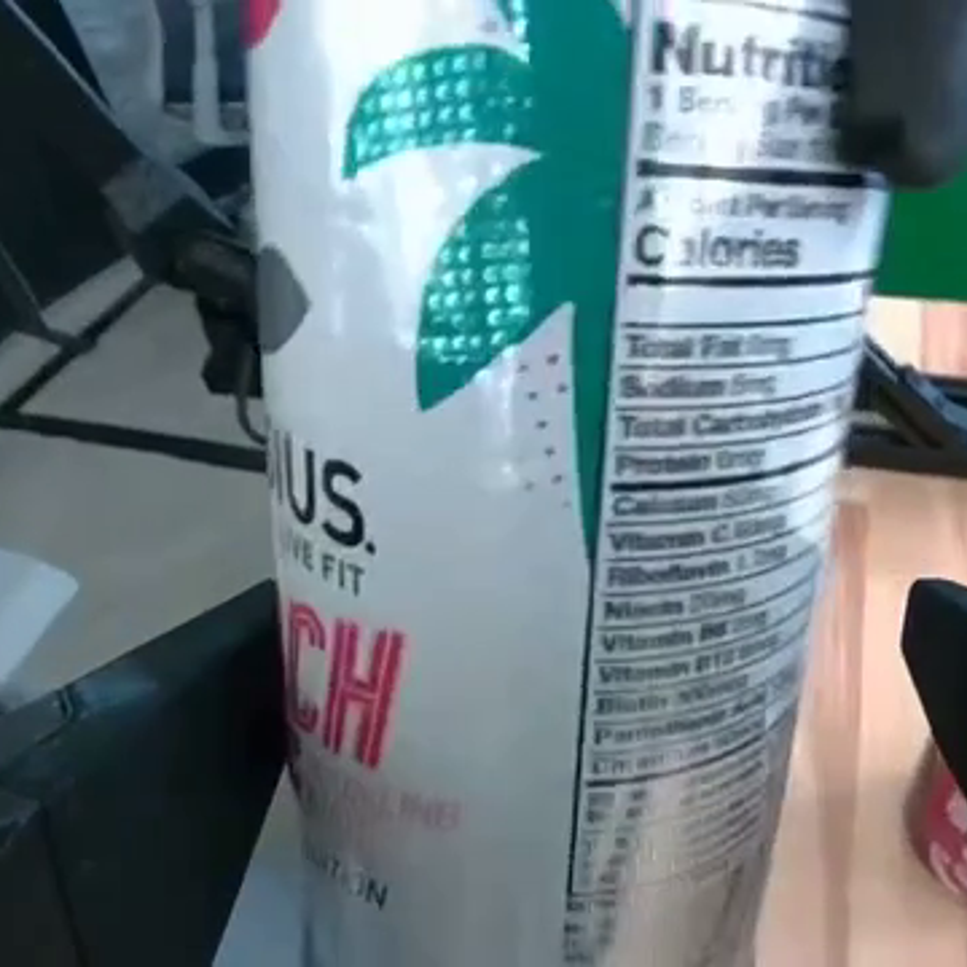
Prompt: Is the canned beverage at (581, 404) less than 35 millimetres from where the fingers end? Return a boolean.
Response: false

